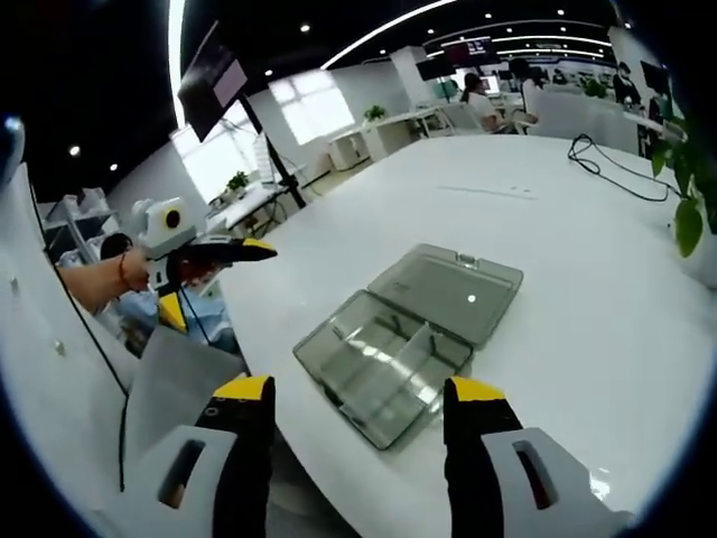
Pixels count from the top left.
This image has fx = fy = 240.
(1) Estimate the distance between the camera and point (504, 168).
Solution: about 50.5 centimetres
(2) Give me the range from the camera to point (425, 112).
Solution: about 294.7 centimetres
(3) Can you tell how far point (328, 206) is from the camera?
Solution: about 75.1 centimetres
(4) Which is closer: the plastic box at (337, 359), point (350, 99)?
Solution: the plastic box at (337, 359)
(5) Could you estimate how far point (336, 152) is from the camera?
Solution: about 442.6 centimetres
(6) How far from the camera would you say point (484, 335) is?
Solution: about 19.2 centimetres
